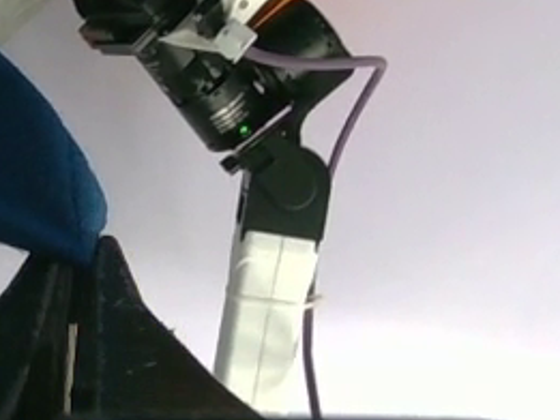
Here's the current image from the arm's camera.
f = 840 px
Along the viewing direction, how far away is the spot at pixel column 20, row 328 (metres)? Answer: 0.093m
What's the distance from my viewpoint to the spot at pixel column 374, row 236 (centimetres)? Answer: 93.6cm
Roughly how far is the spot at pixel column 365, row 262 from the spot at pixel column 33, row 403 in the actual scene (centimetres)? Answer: 87.1cm
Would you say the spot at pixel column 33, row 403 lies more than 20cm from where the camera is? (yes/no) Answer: no
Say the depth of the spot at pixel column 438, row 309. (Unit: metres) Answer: 0.953m
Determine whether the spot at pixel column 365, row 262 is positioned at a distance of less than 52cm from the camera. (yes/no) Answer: no
